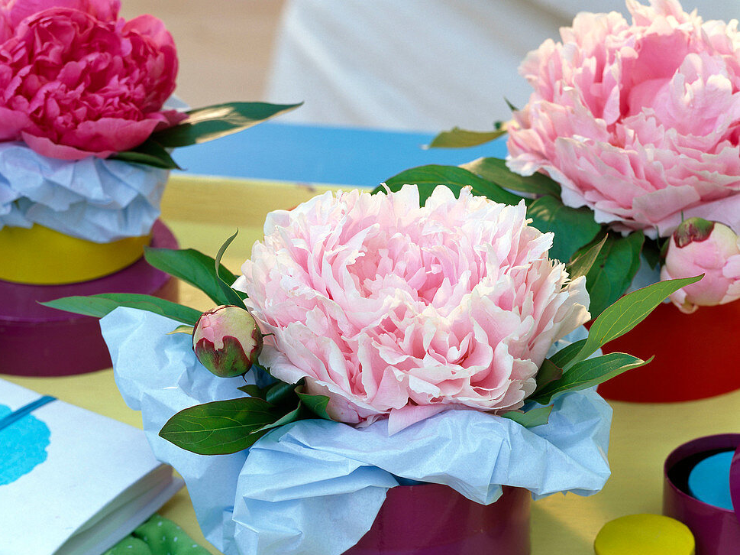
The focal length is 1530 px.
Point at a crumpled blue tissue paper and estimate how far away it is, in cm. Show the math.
Location: (336, 459)
Edges: (147, 433), (605, 480)
Span in the image = √((605 - 147)² + (480 - 433)²) = 460 px
Real span ≈ 17.8 cm
Distance = focal length × real span / span in the image = 1530 × 17.8 / 460 = 59.2 cm
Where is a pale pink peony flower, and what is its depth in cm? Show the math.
Location: (409, 302)
Edges: (237, 287), (588, 314)
Span in the image = √((588 - 237)² + (314 - 287)²) = 352 px
Real span ≈ 13.3 cm
Distance = focal length × real span / span in the image = 1530 × 13.3 / 352 = 57.8 cm
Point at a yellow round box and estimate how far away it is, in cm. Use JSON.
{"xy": [39, 253], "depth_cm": 78.9}
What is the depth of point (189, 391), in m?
0.616
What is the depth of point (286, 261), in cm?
58.2
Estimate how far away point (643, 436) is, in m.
0.743
